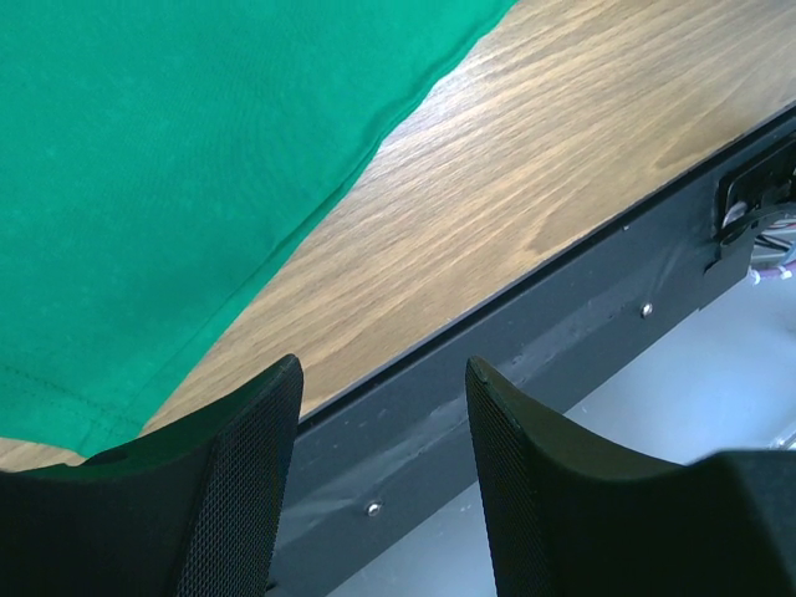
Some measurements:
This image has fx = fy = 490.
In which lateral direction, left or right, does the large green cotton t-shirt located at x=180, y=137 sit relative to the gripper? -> Left
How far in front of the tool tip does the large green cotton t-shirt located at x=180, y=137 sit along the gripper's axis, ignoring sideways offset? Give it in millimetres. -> 66 mm
